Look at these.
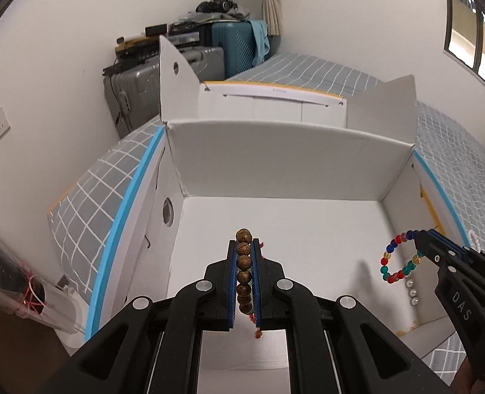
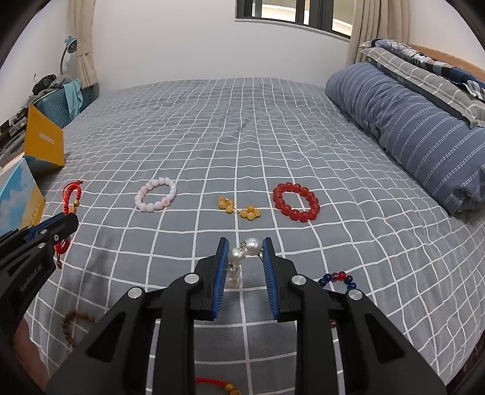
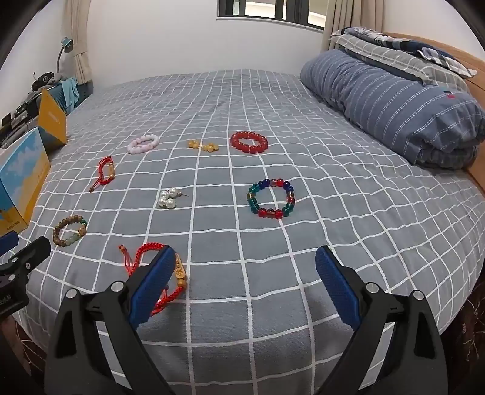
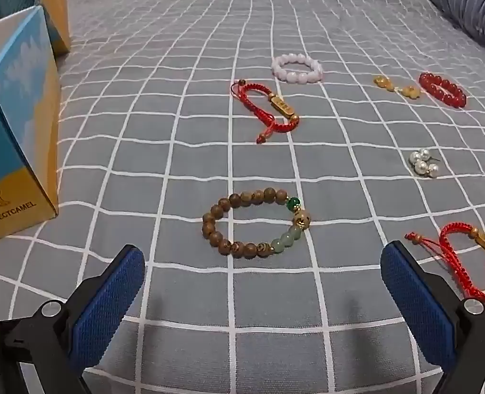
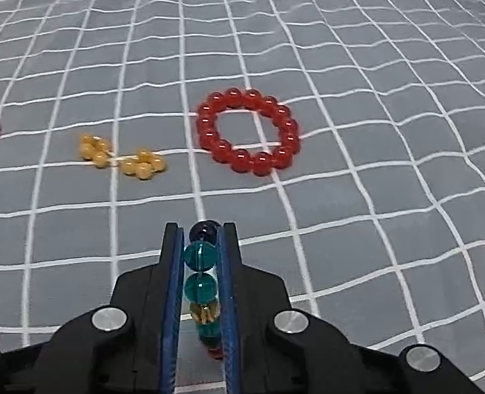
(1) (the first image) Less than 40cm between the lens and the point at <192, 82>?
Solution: Yes.
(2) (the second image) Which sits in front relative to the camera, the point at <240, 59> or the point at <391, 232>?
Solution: The point at <391, 232>.
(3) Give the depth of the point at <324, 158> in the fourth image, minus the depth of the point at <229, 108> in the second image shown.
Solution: -42.5cm.
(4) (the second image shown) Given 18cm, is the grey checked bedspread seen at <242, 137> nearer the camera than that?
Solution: No.
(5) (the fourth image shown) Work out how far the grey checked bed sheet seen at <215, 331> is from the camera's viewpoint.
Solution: Around 14.3cm.
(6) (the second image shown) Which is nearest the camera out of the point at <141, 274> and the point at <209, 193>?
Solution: The point at <141, 274>.
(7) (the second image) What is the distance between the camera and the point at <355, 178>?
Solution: Around 33.3cm.
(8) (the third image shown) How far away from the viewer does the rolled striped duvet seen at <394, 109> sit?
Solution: Around 32.5cm.
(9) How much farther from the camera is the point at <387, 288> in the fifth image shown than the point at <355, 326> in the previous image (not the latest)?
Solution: 8.0cm.
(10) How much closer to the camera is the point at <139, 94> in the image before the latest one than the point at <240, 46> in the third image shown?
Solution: 59.6cm.
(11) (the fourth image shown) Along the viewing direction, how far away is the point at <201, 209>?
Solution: Around 19.8cm.
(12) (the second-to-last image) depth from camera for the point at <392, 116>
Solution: Around 26.6cm.
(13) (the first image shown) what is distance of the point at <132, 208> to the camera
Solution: Around 13.3cm.
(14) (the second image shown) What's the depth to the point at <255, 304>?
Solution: Around 15.9cm.
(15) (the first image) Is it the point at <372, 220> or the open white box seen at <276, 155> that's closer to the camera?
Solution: The open white box seen at <276, 155>.
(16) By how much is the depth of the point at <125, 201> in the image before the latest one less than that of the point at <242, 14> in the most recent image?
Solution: 20.3cm.
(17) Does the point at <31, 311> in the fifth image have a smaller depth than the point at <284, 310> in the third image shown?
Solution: No.
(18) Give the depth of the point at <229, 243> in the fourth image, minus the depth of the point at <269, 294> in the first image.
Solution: 10.2cm.
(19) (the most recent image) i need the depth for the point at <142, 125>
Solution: Around 28.6cm.
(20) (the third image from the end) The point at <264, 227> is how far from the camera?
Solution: Around 19.7cm.
